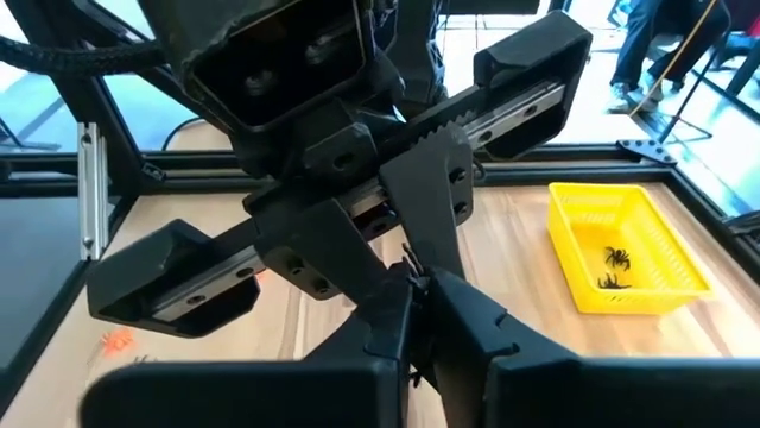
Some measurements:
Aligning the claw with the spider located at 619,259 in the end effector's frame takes 10.0 inches to the right and 5.7 inches down.
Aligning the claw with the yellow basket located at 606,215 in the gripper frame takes 10.1 inches to the right and 4.3 inches down.
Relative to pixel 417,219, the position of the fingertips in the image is lower.
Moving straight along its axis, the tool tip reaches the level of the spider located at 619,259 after 11.6 inches.
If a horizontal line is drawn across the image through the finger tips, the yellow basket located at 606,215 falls above it.
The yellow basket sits 18.5 inches from the camera.
